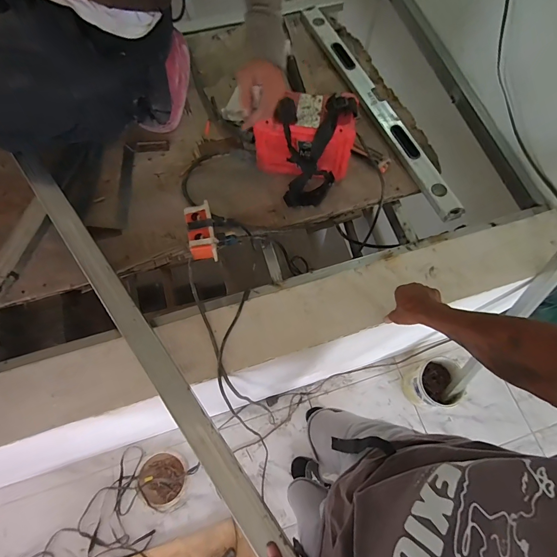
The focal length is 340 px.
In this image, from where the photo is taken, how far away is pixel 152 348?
2.076ft

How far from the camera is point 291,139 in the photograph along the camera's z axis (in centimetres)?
73.8

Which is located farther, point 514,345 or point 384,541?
point 514,345

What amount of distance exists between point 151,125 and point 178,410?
691mm

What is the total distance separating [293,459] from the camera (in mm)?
1225

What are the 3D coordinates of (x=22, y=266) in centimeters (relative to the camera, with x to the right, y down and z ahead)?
(-55.3, -2.2, 75.5)

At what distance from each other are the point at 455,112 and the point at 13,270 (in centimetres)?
120.7

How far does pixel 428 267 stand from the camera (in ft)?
2.427

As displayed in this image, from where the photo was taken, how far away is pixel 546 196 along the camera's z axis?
2.671ft

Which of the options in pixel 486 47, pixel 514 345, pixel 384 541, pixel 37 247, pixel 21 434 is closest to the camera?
pixel 384 541

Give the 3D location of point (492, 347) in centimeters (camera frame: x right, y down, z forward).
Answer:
(25.9, 8.5, 40.0)

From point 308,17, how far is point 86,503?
1.762 metres

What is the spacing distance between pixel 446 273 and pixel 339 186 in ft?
1.068

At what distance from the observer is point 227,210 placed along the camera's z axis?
2.688 feet

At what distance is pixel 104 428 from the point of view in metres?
1.356

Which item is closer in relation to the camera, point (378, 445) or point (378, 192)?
point (378, 445)

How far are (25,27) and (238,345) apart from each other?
26.36 inches

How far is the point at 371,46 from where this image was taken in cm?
136.6

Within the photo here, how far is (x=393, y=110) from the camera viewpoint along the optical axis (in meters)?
0.888

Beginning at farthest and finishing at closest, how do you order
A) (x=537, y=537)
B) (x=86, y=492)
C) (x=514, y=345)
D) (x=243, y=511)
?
1. (x=86, y=492)
2. (x=243, y=511)
3. (x=514, y=345)
4. (x=537, y=537)

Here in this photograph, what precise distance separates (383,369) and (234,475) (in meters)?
0.968

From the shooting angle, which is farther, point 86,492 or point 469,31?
point 86,492

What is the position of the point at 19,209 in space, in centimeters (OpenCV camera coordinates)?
(-60.5, -15.8, 82.5)
